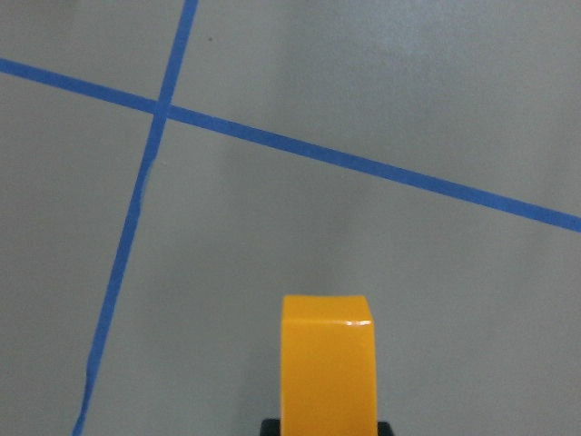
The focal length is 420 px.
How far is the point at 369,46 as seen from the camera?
0.294 metres

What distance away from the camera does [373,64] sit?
294 mm

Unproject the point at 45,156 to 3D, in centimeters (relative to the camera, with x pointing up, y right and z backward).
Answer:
(4.4, -18.2, -31.0)

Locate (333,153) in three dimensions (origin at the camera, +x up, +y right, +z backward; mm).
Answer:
(44, 30, -297)

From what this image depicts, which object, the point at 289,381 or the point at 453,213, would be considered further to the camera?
the point at 453,213

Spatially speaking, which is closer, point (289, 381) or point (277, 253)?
point (289, 381)

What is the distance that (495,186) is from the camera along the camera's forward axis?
0.291 meters

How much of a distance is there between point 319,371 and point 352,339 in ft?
0.049

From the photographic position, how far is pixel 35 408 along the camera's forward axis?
31.5cm

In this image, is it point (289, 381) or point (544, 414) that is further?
point (544, 414)

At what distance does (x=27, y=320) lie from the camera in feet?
1.031

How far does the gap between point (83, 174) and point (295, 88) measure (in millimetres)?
167

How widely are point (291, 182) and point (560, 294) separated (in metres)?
0.202

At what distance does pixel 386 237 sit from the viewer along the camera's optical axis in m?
0.296

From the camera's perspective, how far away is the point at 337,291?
299 millimetres

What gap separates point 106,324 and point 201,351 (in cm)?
7.3

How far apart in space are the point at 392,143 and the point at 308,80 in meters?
0.075

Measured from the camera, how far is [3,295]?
0.315 meters

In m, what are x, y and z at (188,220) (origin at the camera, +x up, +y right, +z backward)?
(-0.003, -0.075, -0.305)

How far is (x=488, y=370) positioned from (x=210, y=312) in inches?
7.93

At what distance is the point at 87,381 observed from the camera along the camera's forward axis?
1.024 ft
